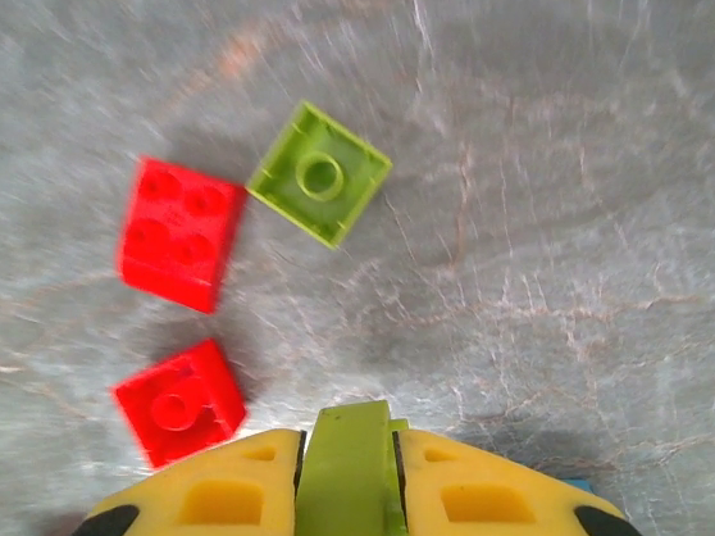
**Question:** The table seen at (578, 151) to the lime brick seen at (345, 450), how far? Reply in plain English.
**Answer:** Somewhere around 12.8 cm.

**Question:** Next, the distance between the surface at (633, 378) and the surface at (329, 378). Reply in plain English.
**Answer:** Just about 10.6 cm.

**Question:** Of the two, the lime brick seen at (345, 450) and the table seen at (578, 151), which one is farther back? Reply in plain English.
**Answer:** That's the table.

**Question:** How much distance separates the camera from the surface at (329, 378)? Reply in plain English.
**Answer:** 18.1 cm from the camera.

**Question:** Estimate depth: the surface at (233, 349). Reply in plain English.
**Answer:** Roughly 18.3 cm.

